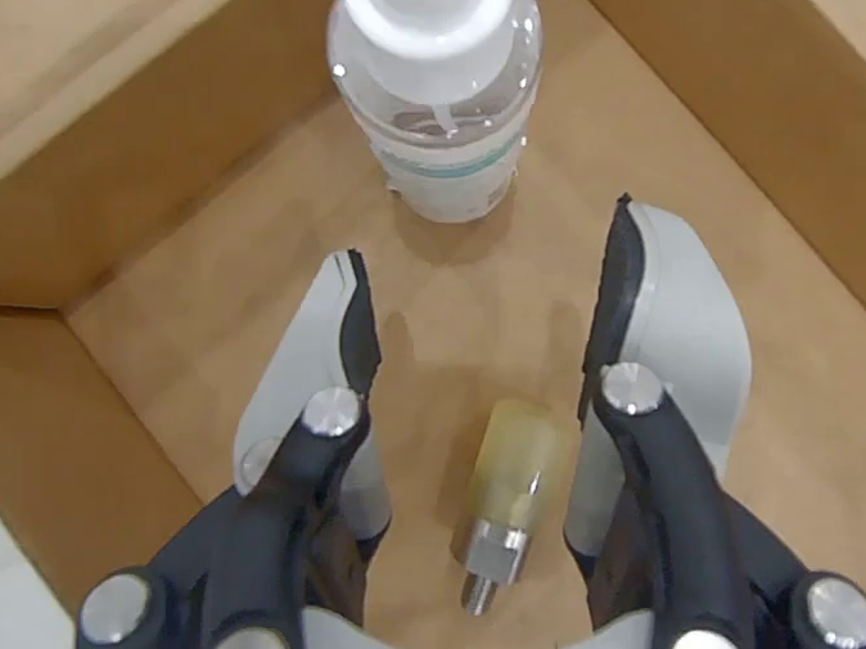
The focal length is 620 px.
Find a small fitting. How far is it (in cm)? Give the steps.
Location: (508, 488)
Endpoints: (473, 614), (537, 408)
Span in pixels = sqrt((537 - 473)**2 + (614 - 408)**2) = 216 px
Real span ~ 6.3 cm
Depth = focal length * real span / span in pixels = 620 * 6.3 / 216 = 18.1 cm
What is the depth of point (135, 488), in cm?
16.9
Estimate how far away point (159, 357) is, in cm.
19.6
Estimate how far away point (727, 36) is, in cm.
16.9
